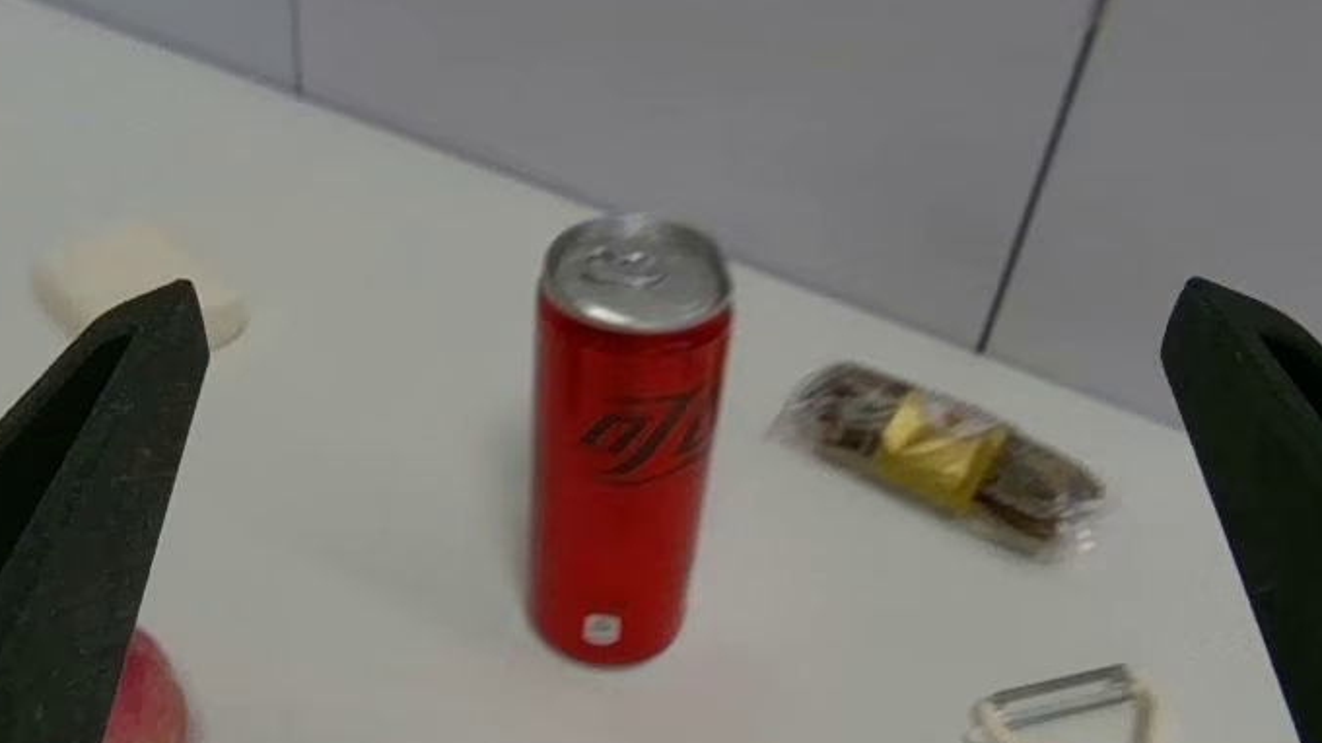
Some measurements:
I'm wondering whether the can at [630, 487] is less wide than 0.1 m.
Yes
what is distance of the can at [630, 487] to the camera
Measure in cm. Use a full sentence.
The distance between the lens and the can at [630, 487] is 36.8 cm.
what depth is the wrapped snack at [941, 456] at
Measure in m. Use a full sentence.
The wrapped snack at [941, 456] is at a depth of 0.488 m.
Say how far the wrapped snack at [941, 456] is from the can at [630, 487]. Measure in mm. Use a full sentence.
As the crow flies, the wrapped snack at [941, 456] to the can at [630, 487] is 174 mm.
